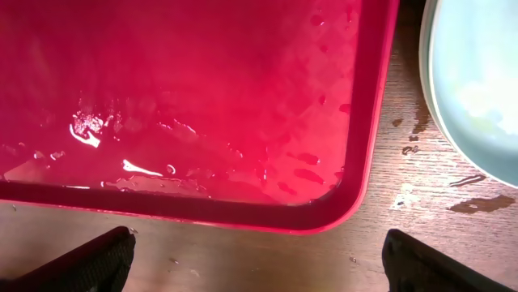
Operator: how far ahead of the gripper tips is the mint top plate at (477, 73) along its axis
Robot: Looking down the gripper's axis, the fingertips are behind the mint top plate at (477, 73) by 0.063 meters.
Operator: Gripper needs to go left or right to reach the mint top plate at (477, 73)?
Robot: Relative to the gripper, the mint top plate at (477, 73) is on the right.
